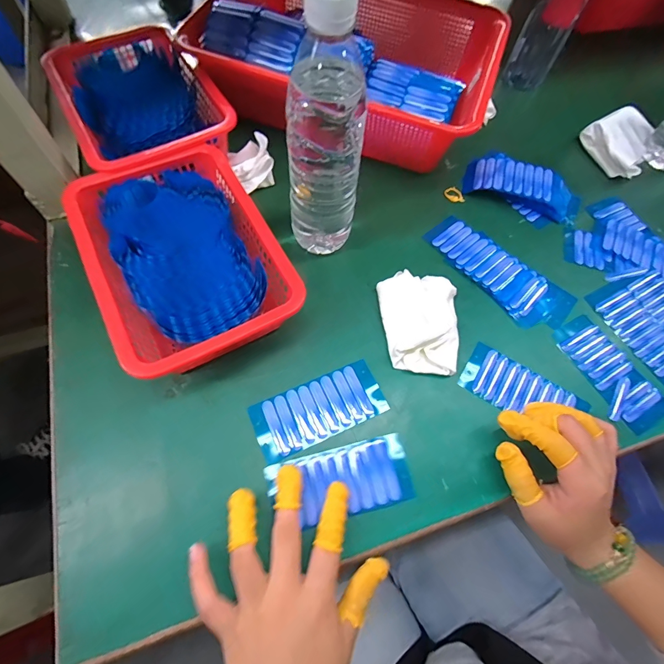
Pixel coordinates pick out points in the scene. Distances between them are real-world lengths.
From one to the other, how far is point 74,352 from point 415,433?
0.321m

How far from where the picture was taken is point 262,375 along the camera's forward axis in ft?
1.134

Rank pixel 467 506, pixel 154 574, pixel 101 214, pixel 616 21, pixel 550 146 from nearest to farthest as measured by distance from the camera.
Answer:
pixel 154 574
pixel 467 506
pixel 101 214
pixel 550 146
pixel 616 21

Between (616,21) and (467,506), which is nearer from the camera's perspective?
(467,506)

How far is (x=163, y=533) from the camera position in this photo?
0.288m

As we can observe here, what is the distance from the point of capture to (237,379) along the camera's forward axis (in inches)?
13.47

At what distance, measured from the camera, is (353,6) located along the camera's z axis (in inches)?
8.69

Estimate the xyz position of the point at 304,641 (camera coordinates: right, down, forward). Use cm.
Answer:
(-1.8, 20.0, 23.7)

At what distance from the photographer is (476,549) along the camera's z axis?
1.414ft

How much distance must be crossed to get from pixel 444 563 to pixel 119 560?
336 millimetres

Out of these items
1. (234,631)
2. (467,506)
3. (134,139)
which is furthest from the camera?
(134,139)

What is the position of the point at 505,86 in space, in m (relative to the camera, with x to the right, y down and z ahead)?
(0.271, -0.384, 0.574)

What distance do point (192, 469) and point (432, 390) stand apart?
225 mm

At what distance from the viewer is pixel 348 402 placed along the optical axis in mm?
343

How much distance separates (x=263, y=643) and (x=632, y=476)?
1.095 metres

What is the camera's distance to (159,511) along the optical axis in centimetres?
29.3

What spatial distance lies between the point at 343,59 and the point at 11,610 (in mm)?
561

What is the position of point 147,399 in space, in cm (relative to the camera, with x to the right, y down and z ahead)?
(-16.4, 6.0, 32.8)

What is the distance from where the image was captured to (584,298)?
40.9 cm

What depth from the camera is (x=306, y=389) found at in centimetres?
34.3

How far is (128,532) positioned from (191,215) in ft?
0.916

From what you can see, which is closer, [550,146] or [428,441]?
[428,441]
